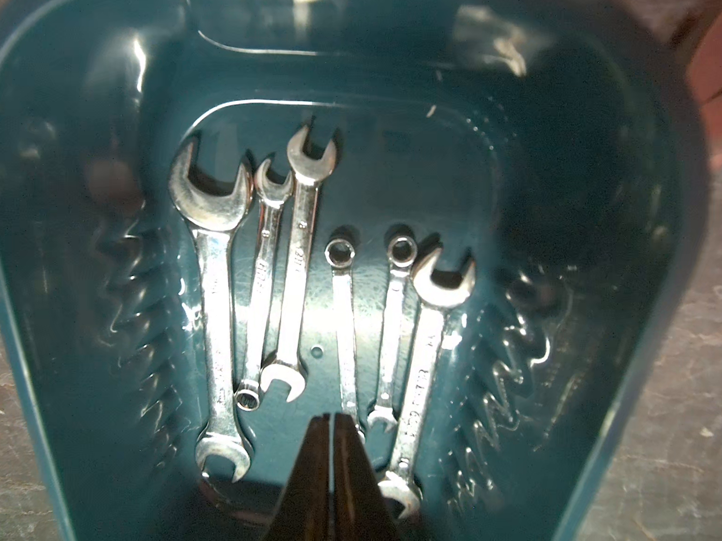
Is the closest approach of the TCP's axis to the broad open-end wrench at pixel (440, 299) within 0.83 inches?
no
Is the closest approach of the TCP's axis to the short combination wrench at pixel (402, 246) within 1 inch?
no
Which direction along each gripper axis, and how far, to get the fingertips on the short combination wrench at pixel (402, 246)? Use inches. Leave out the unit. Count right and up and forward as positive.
1.2, 1.2, 2.4
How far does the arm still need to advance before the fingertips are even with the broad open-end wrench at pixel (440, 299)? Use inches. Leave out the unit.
2.1
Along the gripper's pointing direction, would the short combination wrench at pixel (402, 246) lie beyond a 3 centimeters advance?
yes
